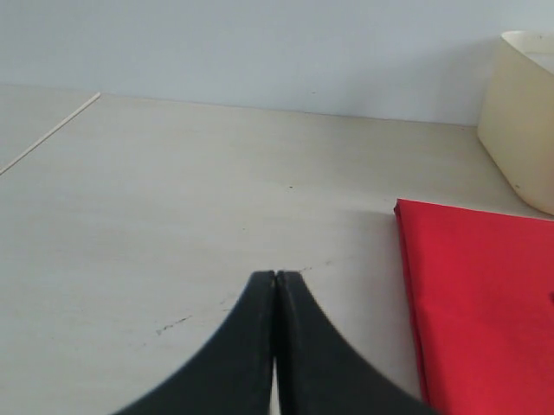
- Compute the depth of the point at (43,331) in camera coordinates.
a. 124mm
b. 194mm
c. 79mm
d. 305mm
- d
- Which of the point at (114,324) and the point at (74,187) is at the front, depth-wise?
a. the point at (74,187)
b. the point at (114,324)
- b
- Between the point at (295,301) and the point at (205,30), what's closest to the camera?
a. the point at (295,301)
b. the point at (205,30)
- a
